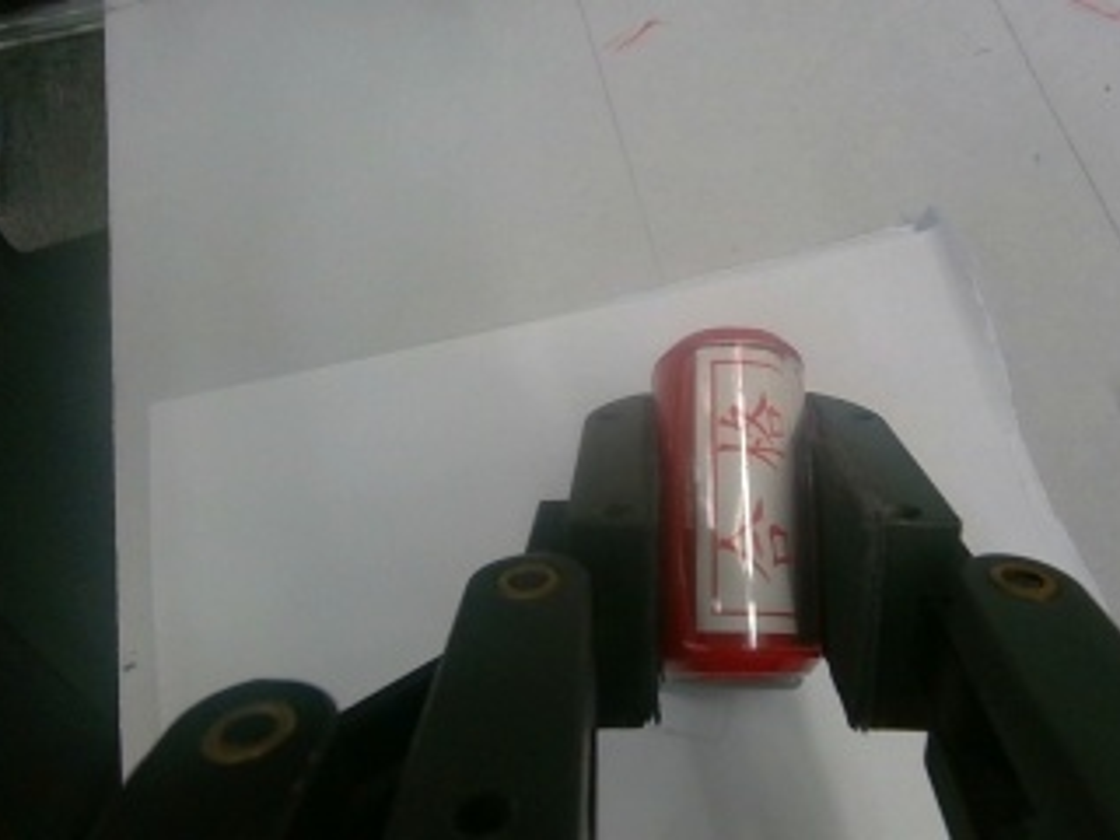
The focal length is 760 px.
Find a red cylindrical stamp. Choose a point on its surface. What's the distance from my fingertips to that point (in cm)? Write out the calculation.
Where the fingertips would meet: pixel (720, 463), depth: about 11.2 cm
Red cylindrical stamp: pixel (729, 393), depth: about 9.6 cm
Forward = object depth - fingertip depth = 9.6 - 11.2 = -1.6 cm
Right of the fingertips: about 0.0 cm
Down from the fingertips: about -1.0 cm
Total distance = sqrt(forward^2 + right^2 + down^2) = sqrt((-1.6)^2 + 0.0^2 + (-1.0)^2) = 1.9 cm
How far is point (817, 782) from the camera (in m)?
0.119
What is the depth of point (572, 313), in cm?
14.5
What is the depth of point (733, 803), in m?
0.118
